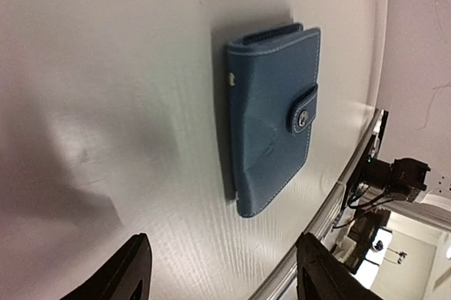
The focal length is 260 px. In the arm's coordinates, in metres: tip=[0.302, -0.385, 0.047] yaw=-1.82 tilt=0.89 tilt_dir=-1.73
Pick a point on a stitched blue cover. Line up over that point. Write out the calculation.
Stitched blue cover: pixel (273, 63)
Spot straight below the gripper: (157, 207)
Gap right in the image ≈ 0.056 m
Gap up in the image ≈ 0.062 m
Image right, in the arm's axes = (cos(yaw), sin(yaw)) = (cos(-1.82), sin(-1.82)) = (-0.247, -0.969)
Image up, in the arm's axes = (-sin(yaw), cos(yaw)) = (0.969, -0.247)
Move = gap right · image right + gap up · image up = 0.056 · (-0.247, -0.969) + 0.062 · (0.969, -0.247) = (0.046, -0.070) m
Goal = tip + move = (0.302, -0.385) + (0.046, -0.070) = (0.348, -0.455) m
Distance to move = √(0.046² + (-0.070)²) = 0.084 m
Lined up before the move (within 0.02 m)? 0.084 ≥ 0.02, so no
